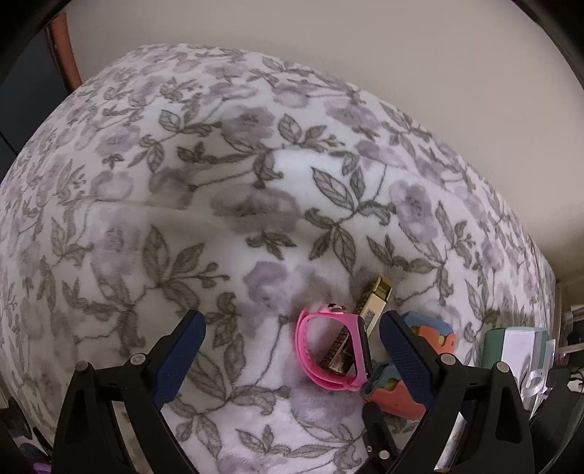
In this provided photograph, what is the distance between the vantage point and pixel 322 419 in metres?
0.139

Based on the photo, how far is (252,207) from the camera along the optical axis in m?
0.185

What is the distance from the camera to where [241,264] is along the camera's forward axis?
170 millimetres

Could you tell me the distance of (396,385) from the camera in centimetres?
13.8

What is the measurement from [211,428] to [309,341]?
10.8 centimetres

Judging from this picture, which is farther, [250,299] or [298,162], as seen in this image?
[298,162]

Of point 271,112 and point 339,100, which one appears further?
point 339,100

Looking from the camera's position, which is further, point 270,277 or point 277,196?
point 277,196

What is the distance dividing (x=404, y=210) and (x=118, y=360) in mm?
303

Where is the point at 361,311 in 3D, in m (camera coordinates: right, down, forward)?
(0.052, 0.045, 0.154)

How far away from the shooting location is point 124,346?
0.132 m

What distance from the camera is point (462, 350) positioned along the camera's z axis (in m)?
0.172

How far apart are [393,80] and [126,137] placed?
0.382m

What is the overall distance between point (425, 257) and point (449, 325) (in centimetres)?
7.3

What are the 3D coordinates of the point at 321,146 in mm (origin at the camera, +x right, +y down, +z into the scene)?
(32, -111, 219)

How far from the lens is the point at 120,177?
17.5 centimetres

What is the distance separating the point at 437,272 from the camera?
0.194 m
